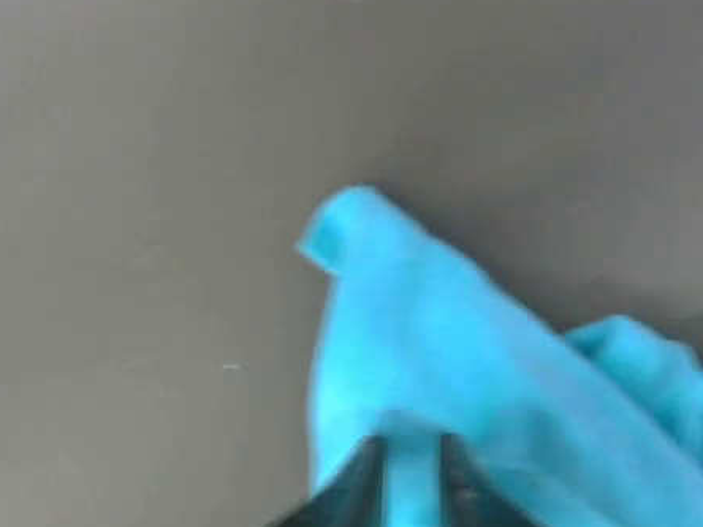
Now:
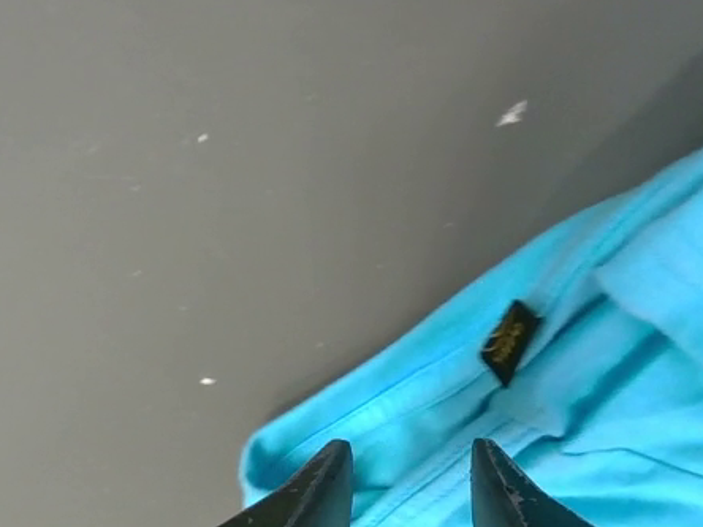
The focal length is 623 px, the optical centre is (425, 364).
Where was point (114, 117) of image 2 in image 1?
[156, 343]
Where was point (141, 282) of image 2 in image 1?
[140, 467]
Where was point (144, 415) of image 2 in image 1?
out of view
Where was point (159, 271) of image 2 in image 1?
[158, 460]
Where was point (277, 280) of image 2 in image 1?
[258, 478]
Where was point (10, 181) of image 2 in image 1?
[51, 376]
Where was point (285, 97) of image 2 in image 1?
[295, 347]
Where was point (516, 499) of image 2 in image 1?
on the gripper
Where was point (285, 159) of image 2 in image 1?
[286, 389]
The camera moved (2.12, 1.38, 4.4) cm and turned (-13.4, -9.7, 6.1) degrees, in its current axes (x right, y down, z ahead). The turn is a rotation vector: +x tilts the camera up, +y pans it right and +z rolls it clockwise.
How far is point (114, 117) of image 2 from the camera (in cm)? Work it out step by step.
Match in image 1: (156, 343)
Lens distortion: small
With the camera's turn undone = (156, 343) rotated by (13.4, 9.7, -6.1) degrees = (260, 222)
Disparity in x = 260 − 114 = 146 px
Pixels from centre = 260 − 425 = -165 px
Depth = (focal length × move right − pixels from centre × move ahead) / disparity = (623 × 2.12 − (-165) × 4.4) / 146 = (1320.76 − (-726)) / 146 = 2046.76 / 146 = 14.0 cm
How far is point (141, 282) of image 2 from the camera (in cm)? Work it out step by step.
Match in image 1: (140, 467)
Lens distortion: small
With the camera's turn undone = (140, 467) rotated by (13.4, 9.7, -6.1) degrees = (267, 341)
Disparity in x = 267 − 141 = 126 px
Pixels from centre = 267 − 425 = -158 px
Depth = (focal length × move right − pixels from centre × move ahead) / disparity = (623 × 2.12 − (-158) × 4.4) / 126 = (1320.76 − (-695.2)) / 126 = 2015.96 / 126 = 16.0 cm
